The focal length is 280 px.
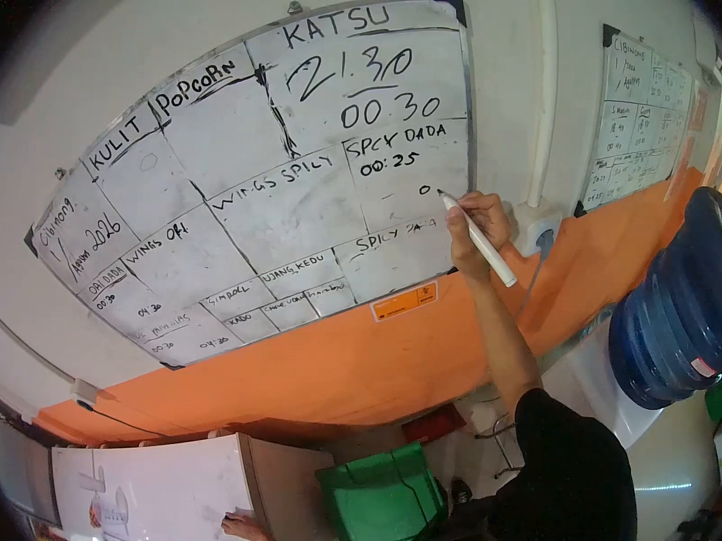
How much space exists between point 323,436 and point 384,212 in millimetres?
1439

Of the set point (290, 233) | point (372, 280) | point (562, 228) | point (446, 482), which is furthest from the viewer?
point (446, 482)

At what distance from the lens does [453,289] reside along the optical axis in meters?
0.499

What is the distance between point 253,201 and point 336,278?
163 millimetres

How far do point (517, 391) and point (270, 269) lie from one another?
42.1cm

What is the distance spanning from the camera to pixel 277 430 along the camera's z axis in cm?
120.1

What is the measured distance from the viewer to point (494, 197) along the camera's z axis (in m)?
0.275

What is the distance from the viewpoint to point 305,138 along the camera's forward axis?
0.237 m

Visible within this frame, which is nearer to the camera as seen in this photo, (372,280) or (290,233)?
(290,233)

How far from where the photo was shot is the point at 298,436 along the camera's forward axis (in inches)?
50.33

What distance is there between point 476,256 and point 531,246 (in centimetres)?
15.6

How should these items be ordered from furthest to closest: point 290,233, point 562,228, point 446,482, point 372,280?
point 446,482 → point 562,228 → point 372,280 → point 290,233

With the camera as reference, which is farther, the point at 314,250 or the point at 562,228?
the point at 562,228

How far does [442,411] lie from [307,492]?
0.842 m

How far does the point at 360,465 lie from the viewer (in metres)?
0.765

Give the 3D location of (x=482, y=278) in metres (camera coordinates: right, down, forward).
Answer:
(0.155, 0.009, 0.331)

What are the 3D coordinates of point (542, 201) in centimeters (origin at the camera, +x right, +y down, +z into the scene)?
(28.9, -11.5, 36.6)

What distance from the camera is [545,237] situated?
1.197 ft

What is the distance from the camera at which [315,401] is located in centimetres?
74.7

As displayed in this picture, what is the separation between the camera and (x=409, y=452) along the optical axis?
2.512 ft

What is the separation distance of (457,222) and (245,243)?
0.240 m

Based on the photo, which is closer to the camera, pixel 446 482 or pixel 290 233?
pixel 290 233

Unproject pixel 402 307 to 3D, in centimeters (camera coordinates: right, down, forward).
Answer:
(7.5, 6.7, 49.8)
